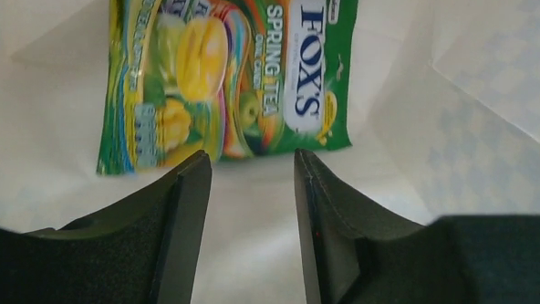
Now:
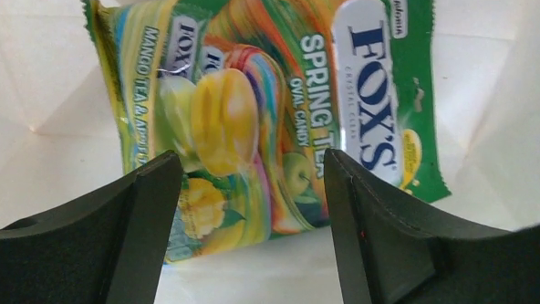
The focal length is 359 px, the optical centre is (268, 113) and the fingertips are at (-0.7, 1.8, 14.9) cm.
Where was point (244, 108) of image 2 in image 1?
[218, 50]
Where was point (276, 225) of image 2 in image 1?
[227, 148]
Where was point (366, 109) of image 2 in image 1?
[304, 68]
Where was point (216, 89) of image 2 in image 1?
[200, 31]
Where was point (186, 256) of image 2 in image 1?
[152, 166]
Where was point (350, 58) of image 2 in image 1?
[299, 28]
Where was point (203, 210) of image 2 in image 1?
[174, 127]
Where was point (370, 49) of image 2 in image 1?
[313, 25]
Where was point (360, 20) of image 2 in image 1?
[309, 3]
